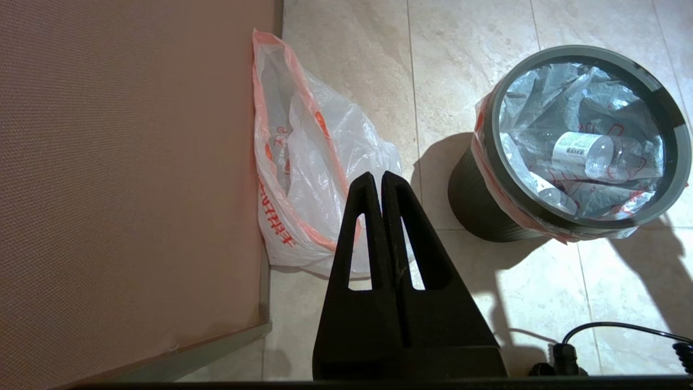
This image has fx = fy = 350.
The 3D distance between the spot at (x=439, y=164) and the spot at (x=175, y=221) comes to 0.588 meters.
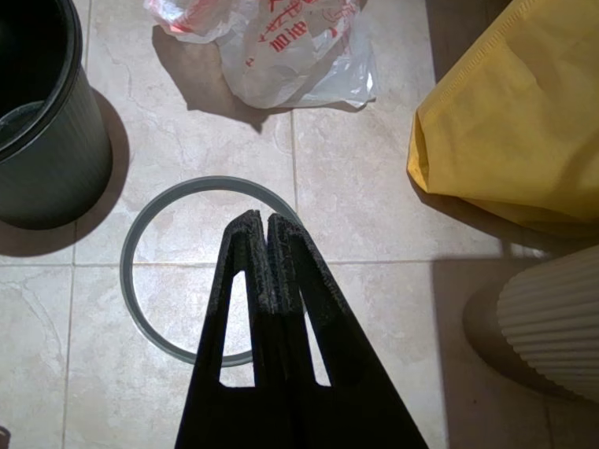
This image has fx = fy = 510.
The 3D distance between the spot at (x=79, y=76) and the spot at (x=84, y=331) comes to 0.336 meters.
